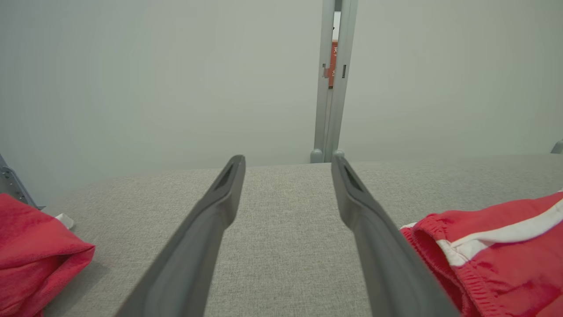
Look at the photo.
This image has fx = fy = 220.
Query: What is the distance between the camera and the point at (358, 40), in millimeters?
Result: 552 millimeters
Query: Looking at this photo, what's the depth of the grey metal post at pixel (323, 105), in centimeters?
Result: 63.8 centimeters
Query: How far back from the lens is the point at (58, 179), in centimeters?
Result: 68.4 centimeters
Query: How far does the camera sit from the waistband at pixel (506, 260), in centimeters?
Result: 15.3 centimeters
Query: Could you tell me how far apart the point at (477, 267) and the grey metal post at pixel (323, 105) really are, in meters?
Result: 0.534 meters
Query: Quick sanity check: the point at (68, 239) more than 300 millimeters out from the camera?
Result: No
